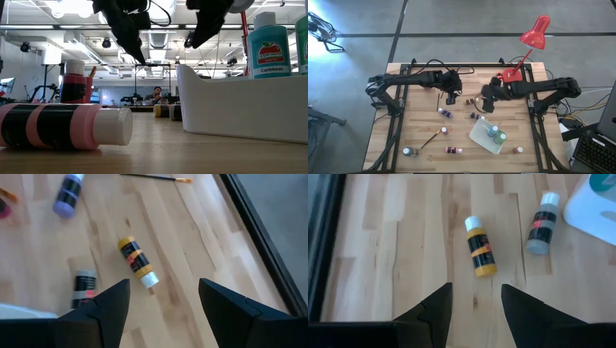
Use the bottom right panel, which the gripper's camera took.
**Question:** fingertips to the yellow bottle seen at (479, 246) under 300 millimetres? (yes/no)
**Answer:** yes

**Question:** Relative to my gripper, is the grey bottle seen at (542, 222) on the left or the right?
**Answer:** right

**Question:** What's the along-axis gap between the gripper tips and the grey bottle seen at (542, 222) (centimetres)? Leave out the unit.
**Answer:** 15.1

